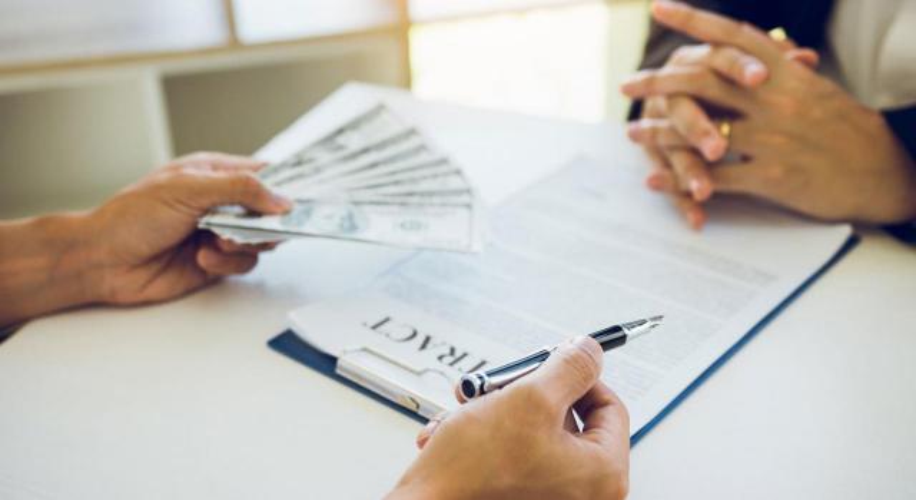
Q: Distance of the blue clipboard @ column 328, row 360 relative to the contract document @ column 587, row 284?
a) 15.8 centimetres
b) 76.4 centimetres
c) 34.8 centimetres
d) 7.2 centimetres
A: a)
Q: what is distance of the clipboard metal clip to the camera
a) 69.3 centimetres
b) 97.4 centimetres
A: a)
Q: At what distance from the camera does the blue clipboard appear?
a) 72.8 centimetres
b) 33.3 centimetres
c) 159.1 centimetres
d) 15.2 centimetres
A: a)
